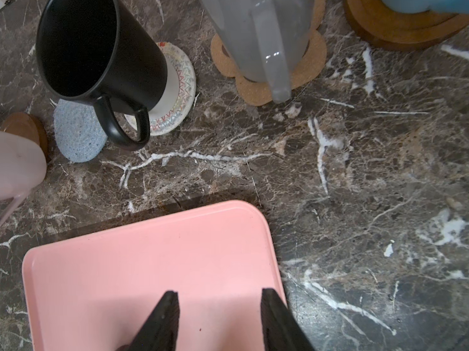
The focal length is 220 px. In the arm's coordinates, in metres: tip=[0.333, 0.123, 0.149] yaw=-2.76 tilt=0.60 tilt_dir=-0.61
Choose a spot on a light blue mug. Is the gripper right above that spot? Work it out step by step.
Light blue mug: at (459, 2)
Spot straight below the gripper: (263, 235)
Error right in the image ≈ 0.138 m
Error up in the image ≈ 0.163 m
Image right, in the arm's axes = (cos(yaw), sin(yaw)) = (cos(-2.76), sin(-2.76)) = (-0.928, -0.372)
Image up, in the arm's axes = (-sin(yaw), cos(yaw)) = (0.372, -0.928)
Move = error right · image right + error up · image up = 0.138 · (-0.928, -0.372) + 0.163 · (0.372, -0.928) = (-0.067, -0.203) m
Target = tip + move = (0.333, 0.123) + (-0.067, -0.203) = (0.266, -0.080) m
Distance to move = √((-0.067)² + (-0.203)²) = 0.214 m
Lined up (within 0.02 m)? 0.214 ≥ 0.02, so no
